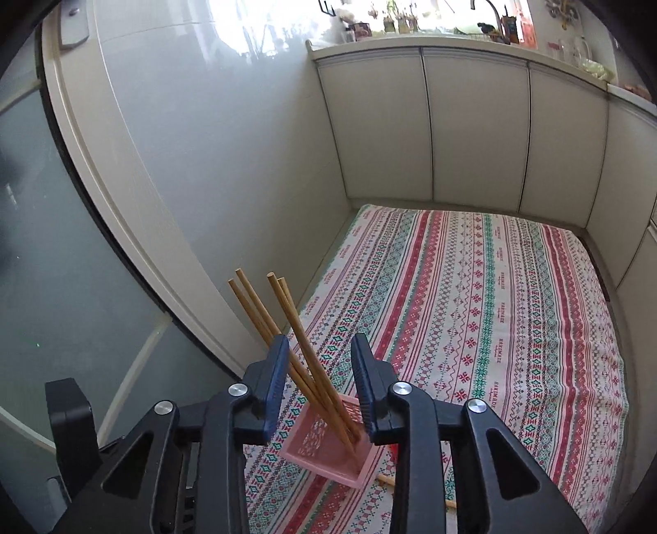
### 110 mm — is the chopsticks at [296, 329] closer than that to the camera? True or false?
false

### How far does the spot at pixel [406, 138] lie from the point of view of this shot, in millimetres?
approx. 836 mm

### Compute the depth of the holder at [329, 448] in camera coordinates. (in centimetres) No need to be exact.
approx. 26 cm

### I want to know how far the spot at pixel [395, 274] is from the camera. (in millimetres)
approx. 439 mm

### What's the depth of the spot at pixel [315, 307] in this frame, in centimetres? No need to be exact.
approx. 43 cm

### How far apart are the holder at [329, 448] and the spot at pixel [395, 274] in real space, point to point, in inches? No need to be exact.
approx. 12 in

